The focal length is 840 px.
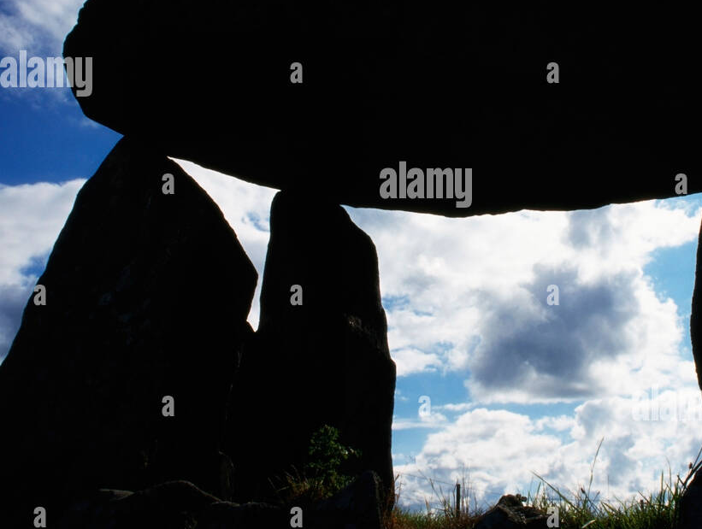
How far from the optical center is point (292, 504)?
7500 millimetres

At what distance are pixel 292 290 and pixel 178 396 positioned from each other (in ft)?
7.52

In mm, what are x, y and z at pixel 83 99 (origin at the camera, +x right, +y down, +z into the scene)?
(-3046, -1895, 9803)

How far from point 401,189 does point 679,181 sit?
345cm

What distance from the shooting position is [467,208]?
10.8 metres

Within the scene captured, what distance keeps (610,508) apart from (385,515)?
1.86m

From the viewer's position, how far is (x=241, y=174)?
10955mm

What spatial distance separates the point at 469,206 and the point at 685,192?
8.86ft

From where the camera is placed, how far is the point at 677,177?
980cm

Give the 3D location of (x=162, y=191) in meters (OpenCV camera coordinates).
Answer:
(-2.08, -0.81, 9.45)

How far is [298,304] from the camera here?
10.3 metres

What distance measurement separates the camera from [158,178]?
9.56 m

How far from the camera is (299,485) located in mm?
7678

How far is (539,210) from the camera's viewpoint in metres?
10.6

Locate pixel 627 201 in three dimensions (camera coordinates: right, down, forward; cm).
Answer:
(348, -80, 1029)

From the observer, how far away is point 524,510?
6.58 metres
